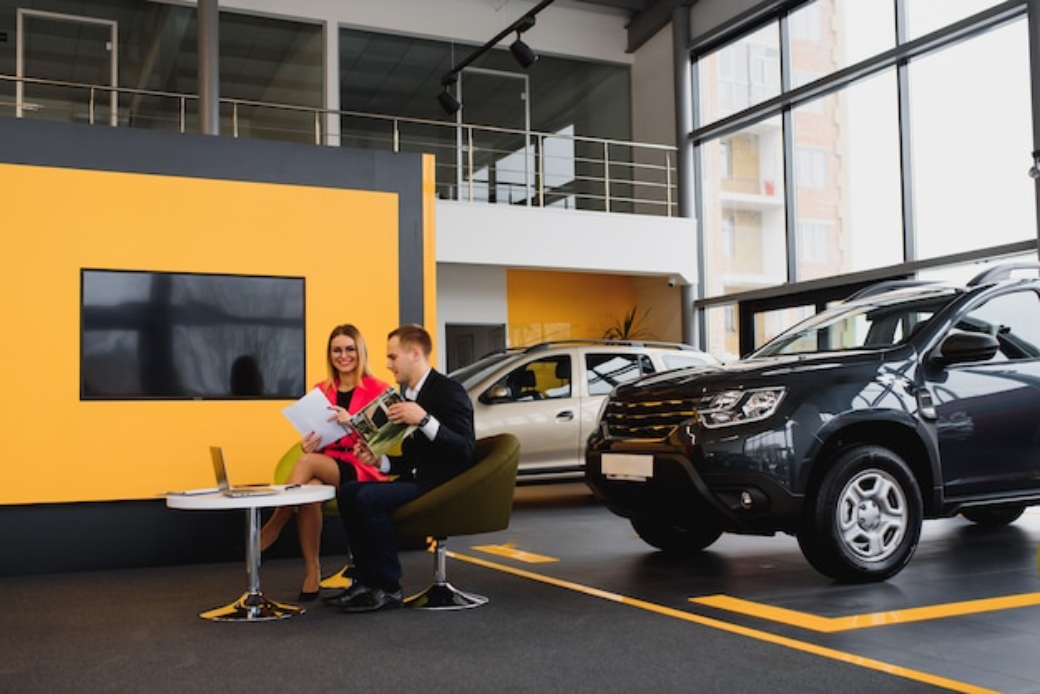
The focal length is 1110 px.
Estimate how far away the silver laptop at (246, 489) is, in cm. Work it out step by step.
Edge pixels: (209, 447), (271, 494)
Actual size ≈ 33.0 cm
Size in pixels = sqrt((271 - 209)^2 + (494 - 447)^2) = 78 px
Depth = focal length * actual size / size in pixels = 1110 * 33.0 / 78 = 469.6 cm
